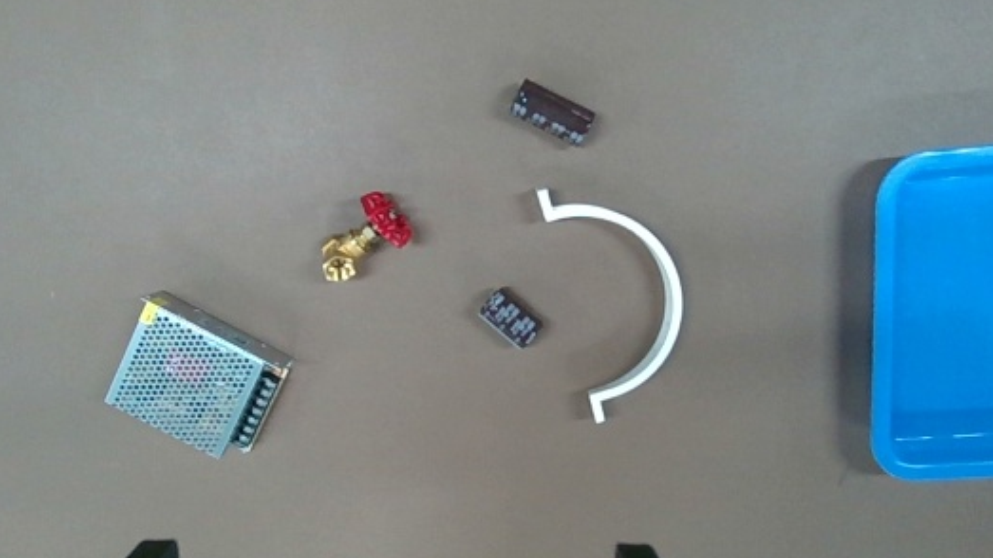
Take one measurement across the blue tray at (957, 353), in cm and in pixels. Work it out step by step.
True size ≈ 26.1 cm
Edges: (957, 150), (957, 477)
Size in pixels = 477 − 150 = 327 px
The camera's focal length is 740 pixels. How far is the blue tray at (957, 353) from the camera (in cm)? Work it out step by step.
Distance = focal length × true size / size in pixels = 740 × 26.1 / 327 = 59.1 cm
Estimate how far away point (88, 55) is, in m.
0.60
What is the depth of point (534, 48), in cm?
58.0
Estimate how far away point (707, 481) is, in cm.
63.9
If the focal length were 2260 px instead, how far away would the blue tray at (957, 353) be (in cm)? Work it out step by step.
Distance = focal length × true size / size in pixels = 2260 × 26.1 / 327 = 180.4 cm
